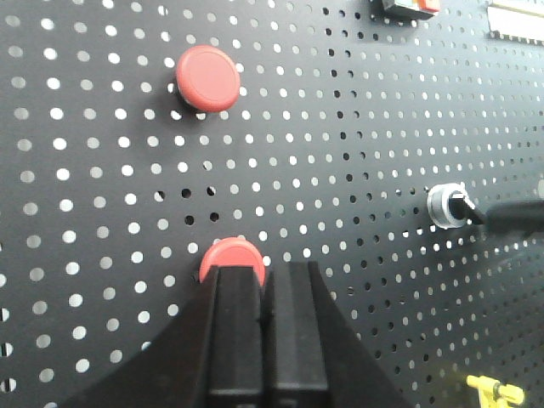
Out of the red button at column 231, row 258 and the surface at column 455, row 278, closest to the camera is the red button at column 231, row 258.
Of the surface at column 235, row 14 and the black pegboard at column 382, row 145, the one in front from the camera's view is the surface at column 235, row 14.
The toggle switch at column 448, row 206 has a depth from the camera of 13 inches.
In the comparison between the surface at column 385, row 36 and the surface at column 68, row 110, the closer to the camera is the surface at column 68, row 110.
